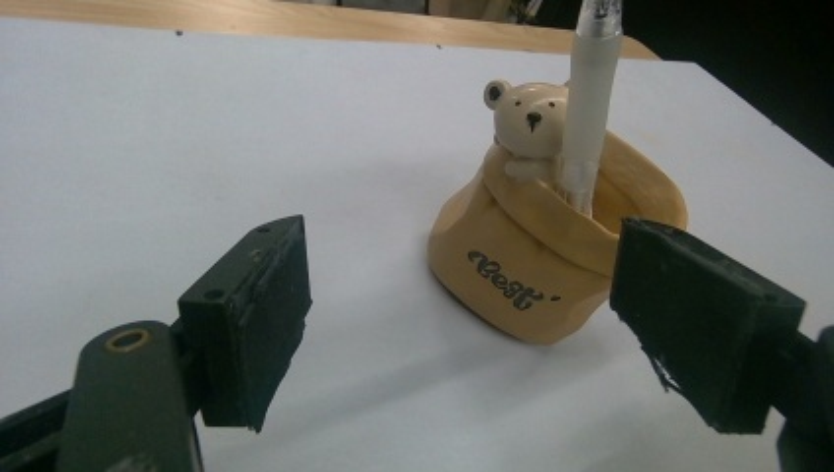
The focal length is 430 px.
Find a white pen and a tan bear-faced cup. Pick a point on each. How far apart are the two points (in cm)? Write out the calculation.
White pen: pixel (598, 36), depth ≈ 10.3 cm
Tan bear-faced cup: pixel (522, 254), depth ≈ 16.1 cm
Offset across the image ≈ 5.6 cm
Depth offset = 16.1 - 10.3 = 5.8 cm
Straight-line distance = √(offset across the image² + depth offset²) = √(5.6² + 5.8²) = 8.1 cm
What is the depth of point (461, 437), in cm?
16.1
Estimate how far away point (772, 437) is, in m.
0.204
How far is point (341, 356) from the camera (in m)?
0.169
